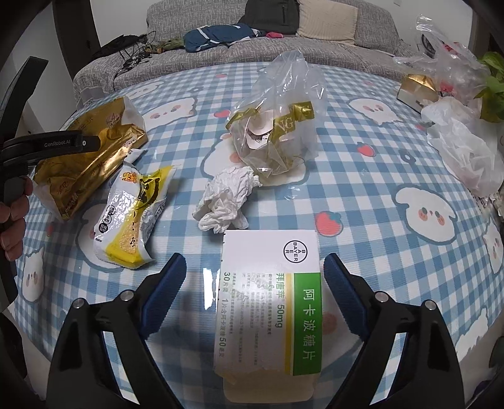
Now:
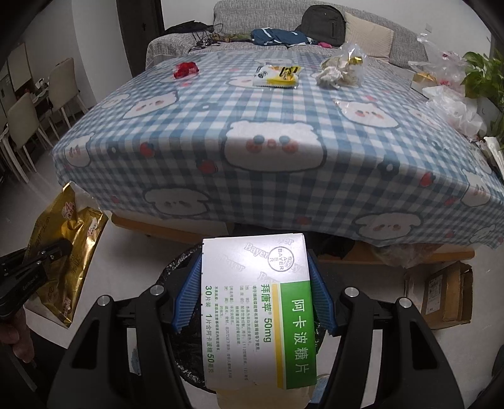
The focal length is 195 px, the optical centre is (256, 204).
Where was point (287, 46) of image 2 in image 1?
[227, 45]
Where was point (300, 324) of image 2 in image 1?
on the gripper
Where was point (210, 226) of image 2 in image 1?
hidden
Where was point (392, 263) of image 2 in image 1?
hidden
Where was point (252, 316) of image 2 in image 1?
moved
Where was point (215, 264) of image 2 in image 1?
moved
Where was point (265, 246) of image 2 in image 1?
moved
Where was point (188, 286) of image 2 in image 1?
on the gripper
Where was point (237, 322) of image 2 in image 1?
moved
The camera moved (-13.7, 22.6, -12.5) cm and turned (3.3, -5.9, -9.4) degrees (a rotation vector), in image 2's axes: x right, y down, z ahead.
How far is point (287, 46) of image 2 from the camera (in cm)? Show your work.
Same point in image 1: (227, 45)
Lens distortion: too large to triangulate
Depth by eye ≈ 90.1 cm
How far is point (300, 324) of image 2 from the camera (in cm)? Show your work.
Same point in image 1: it moves with the camera, so can't triangulate
Depth by eye ≈ 8.4 cm
